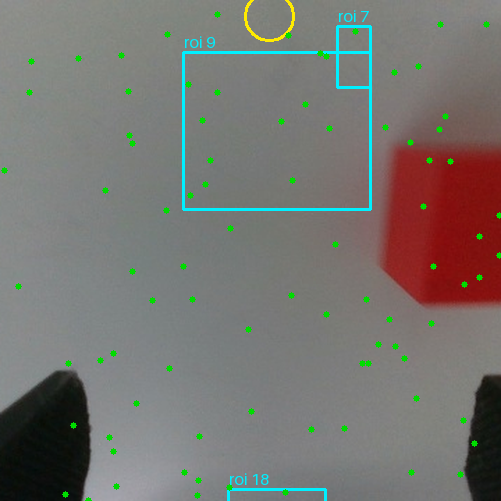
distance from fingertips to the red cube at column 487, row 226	112 millimeters
